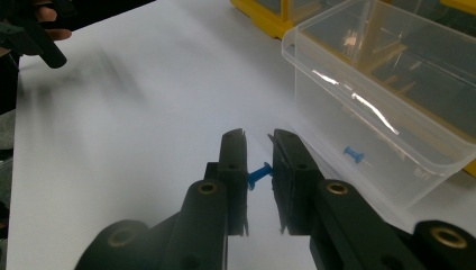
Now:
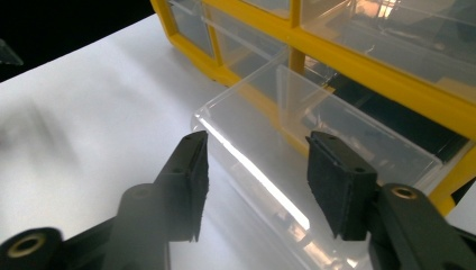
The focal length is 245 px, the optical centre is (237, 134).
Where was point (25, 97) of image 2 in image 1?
[94, 44]
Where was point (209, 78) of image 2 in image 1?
[269, 35]
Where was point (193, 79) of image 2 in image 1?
[253, 36]
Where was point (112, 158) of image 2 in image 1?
[176, 98]
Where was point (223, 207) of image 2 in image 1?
hidden
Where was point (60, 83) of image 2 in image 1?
[125, 34]
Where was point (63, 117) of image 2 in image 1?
[129, 62]
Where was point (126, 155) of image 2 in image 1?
[189, 97]
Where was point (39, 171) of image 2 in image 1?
[110, 104]
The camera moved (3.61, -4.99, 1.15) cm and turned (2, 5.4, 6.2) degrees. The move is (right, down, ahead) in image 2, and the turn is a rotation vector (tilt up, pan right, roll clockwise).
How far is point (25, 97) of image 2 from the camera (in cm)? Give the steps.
Match in image 1: (94, 44)
Lens distortion: small
Corrected for the turn = (94, 44) rotated by (-2, -5.4, -6.2) degrees = (54, 66)
Parallax in y = 66 - 97 = -31 px
Pixels from centre = 66 - 134 = -68 px
Depth = (focal length × move down - pixels from centre × move ahead) / parallax = (245 × (-4.99) - (-68) × 1.15) / (-31) = (-1222.55 - (-78.2)) / (-31) = -1144.35 / (-31) = 36.9 cm
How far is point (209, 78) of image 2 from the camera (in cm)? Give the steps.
Match in image 1: (269, 35)
Lens distortion: small
Corrected for the turn = (269, 35) rotated by (-2, -5.4, -6.2) degrees = (235, 44)
Parallax in y = 44 - 78 = -34 px
Pixels from centre = 44 - 134 = -90 px
Depth = (focal length × move down - pixels from centre × move ahead) / parallax = (245 × (-4.99) - (-90) × 1.15) / (-34) = (-1222.55 - (-103.5)) / (-34) = -1119.05 / (-34) = 32.9 cm
